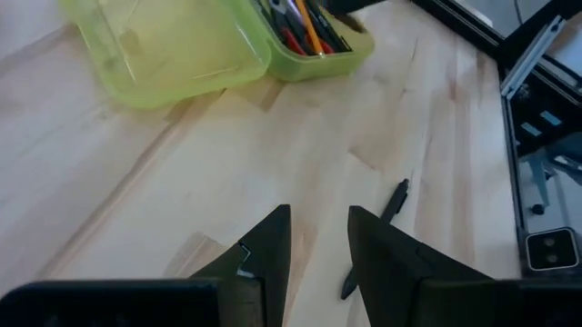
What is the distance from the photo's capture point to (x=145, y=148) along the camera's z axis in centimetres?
21.7

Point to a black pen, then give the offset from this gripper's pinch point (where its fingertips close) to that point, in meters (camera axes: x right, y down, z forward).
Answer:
(396, 202), offset (0.089, 0.015, 0.174)

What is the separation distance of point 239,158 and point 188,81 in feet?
0.282

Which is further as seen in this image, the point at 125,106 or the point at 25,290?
the point at 125,106

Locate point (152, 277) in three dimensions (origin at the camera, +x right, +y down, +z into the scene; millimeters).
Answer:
(-87, 69, 181)

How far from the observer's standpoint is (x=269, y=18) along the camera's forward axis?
1.106ft

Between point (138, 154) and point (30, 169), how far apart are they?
0.061 meters

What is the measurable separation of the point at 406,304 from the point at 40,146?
0.232 m

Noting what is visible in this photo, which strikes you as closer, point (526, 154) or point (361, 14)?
point (361, 14)

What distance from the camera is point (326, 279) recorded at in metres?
0.224

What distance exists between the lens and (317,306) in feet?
0.696

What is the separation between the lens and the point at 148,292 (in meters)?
0.034

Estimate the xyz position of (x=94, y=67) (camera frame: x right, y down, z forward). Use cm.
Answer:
(-15.8, -7.8, 23.0)

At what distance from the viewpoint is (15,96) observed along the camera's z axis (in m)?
0.197

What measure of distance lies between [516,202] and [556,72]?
1.350 feet

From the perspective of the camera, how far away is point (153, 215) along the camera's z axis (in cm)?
19.7

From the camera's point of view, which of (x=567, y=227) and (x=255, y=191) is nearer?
(x=255, y=191)

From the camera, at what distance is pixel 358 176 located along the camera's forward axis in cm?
28.7
